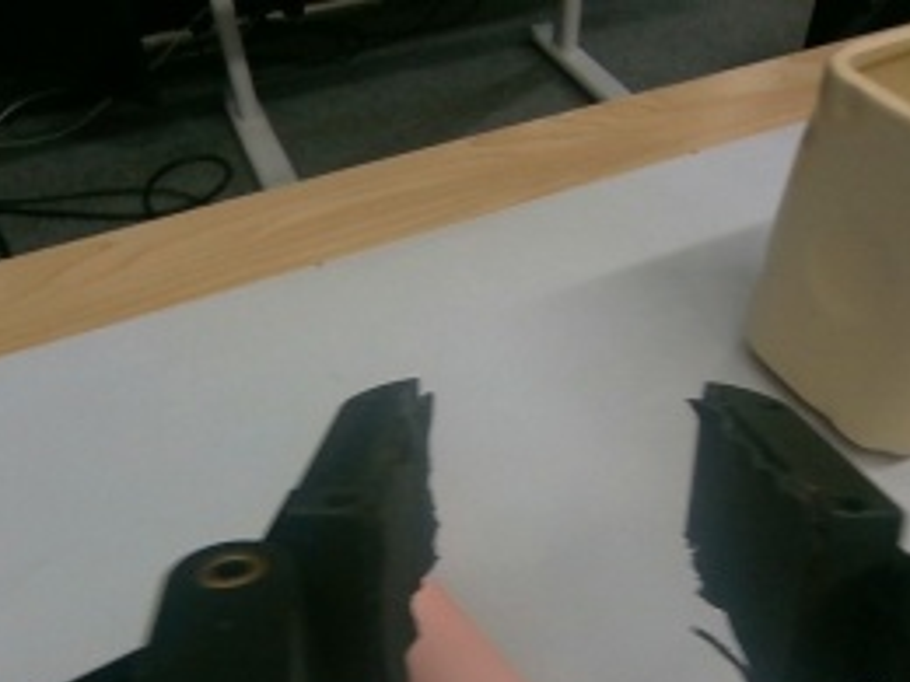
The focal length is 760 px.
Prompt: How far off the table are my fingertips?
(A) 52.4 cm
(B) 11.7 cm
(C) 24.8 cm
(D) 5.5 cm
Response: B

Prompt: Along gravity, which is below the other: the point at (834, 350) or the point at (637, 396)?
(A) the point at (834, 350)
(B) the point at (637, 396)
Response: B

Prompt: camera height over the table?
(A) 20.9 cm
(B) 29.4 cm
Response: A

